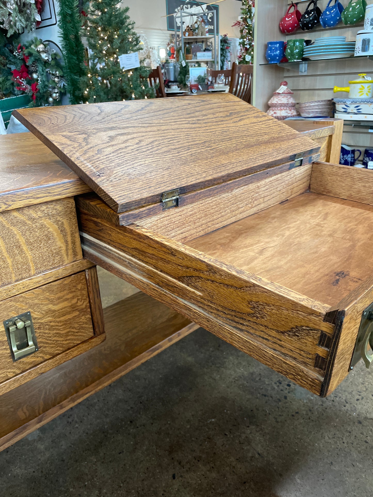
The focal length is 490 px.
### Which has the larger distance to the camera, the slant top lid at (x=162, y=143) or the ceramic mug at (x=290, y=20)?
That's the ceramic mug.

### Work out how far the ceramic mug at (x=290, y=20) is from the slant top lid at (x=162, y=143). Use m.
The distance is about 1.333 metres.

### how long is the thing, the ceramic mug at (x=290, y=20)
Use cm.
around 12.9 centimetres

